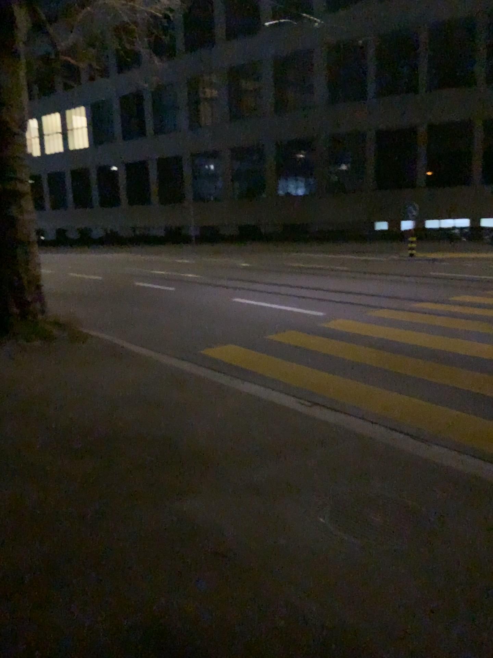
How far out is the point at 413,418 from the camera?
458 cm

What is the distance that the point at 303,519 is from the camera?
2994 mm

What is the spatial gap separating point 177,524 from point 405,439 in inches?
79.7

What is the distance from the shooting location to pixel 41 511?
312 centimetres

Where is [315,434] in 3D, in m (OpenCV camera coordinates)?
(0.56, 0.89, 4.34)

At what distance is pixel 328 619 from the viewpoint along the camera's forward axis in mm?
2199

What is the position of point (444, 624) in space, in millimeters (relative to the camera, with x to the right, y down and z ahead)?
(779, 1186, 2160)

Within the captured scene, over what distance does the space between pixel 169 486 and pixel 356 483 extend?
3.84 feet

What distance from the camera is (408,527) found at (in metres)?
2.91

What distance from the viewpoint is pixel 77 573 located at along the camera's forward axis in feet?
8.40

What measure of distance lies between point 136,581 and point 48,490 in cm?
114

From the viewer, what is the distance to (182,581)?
2473 millimetres

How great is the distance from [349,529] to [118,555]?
46.6 inches

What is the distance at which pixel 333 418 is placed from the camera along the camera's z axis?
4.71m

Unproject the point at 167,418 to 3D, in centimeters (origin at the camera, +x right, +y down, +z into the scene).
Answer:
(-67, 83, 472)

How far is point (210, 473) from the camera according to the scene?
11.9 ft

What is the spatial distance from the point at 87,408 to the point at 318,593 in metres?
3.13
